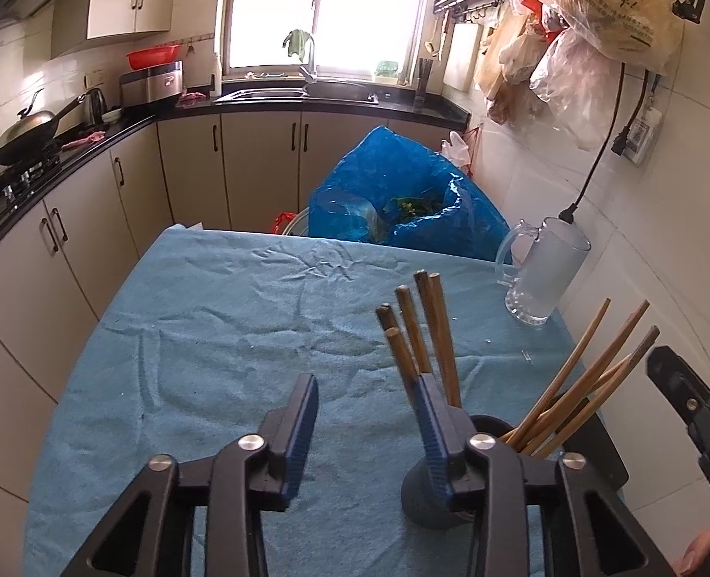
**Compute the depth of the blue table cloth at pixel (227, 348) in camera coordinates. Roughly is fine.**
It's about 34 cm away.

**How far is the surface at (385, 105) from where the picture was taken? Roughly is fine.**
122 cm or so.

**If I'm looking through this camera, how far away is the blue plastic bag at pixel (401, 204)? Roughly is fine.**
74 cm from the camera.

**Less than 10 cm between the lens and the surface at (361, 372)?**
nope

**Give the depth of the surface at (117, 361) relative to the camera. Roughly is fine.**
Approximately 29 cm.

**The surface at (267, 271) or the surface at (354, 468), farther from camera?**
The surface at (267, 271) is further.

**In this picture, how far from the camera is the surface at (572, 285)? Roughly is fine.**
Depth: 55 cm.

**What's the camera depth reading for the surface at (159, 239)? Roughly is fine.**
Somewhere near 47 cm.

